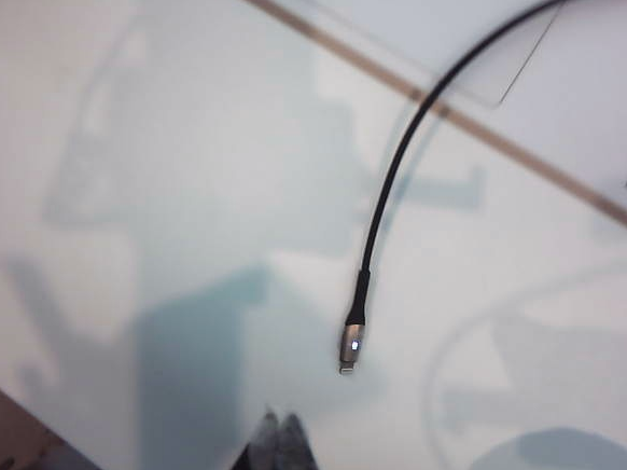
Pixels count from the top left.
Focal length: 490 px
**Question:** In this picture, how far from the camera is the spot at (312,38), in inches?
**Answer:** roughly 8.4 in

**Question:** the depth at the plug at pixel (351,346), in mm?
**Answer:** roughly 229 mm

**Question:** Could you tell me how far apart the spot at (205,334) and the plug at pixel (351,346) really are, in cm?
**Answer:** roughly 7.6 cm

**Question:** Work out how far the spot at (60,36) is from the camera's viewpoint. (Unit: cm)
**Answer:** roughly 24.4 cm

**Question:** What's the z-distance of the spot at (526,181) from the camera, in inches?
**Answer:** roughly 8.0 in

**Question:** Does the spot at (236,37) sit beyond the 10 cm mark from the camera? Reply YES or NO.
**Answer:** YES

